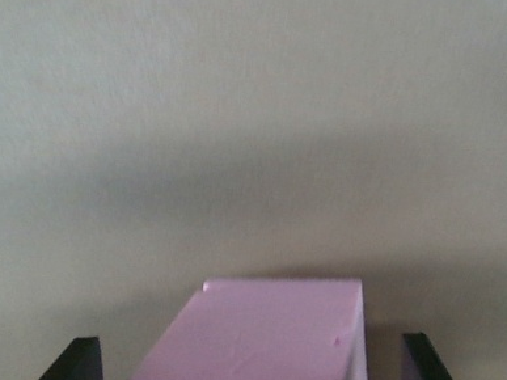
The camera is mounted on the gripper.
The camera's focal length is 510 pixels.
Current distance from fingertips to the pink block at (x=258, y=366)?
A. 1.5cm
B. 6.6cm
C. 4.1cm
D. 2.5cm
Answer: D
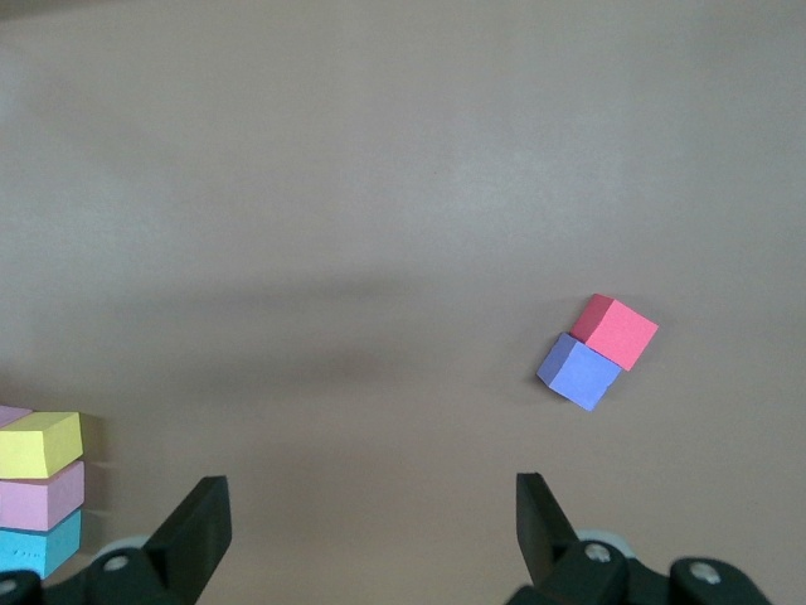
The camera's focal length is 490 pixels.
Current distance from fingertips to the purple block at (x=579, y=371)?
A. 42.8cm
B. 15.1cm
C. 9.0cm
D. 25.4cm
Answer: A
